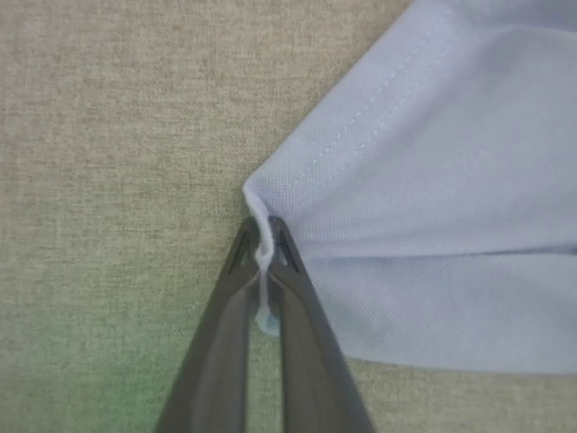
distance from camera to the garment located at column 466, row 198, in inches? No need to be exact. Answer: around 4 in
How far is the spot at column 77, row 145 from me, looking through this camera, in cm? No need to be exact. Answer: around 8 cm
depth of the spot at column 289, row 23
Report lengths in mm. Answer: around 96 mm
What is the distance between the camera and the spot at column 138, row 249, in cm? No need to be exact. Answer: around 9 cm
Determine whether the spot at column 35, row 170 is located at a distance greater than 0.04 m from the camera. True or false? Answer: true
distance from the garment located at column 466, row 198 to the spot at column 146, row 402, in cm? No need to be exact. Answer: around 12 cm
